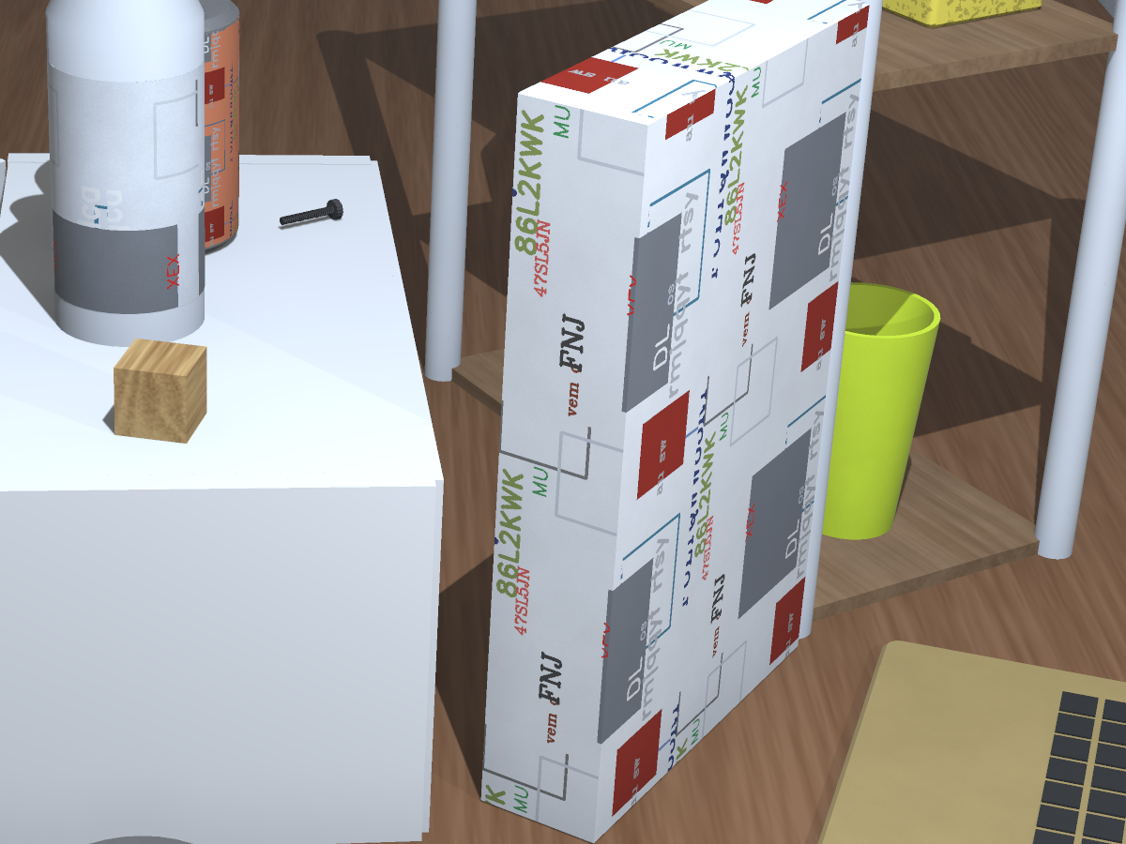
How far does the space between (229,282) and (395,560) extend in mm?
210

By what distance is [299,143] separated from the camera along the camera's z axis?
1795mm

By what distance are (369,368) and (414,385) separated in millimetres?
25

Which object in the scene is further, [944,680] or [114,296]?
[944,680]

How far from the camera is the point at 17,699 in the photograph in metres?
1.007

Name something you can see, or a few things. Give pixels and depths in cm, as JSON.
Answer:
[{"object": "box", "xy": [662, 393], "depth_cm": 100.5}, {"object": "block", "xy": [160, 390], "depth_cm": 100.4}]

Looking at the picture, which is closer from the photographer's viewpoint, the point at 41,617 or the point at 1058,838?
the point at 41,617

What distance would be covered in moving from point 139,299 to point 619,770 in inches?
10.92

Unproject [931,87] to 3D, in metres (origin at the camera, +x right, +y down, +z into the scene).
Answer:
(0.280, -0.254, 1.985)

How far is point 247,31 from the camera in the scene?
201.3 centimetres

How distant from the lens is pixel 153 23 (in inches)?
40.74

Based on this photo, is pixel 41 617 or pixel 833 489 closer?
pixel 41 617

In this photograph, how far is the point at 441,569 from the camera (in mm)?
1266

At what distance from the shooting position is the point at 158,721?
1.020m

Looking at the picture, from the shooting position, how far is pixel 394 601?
3.315 ft

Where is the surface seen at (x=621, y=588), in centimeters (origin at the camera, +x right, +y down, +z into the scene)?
(2.3, 6.5, 102.1)

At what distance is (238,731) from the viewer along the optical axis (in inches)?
40.42

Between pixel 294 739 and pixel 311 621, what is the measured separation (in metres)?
0.054
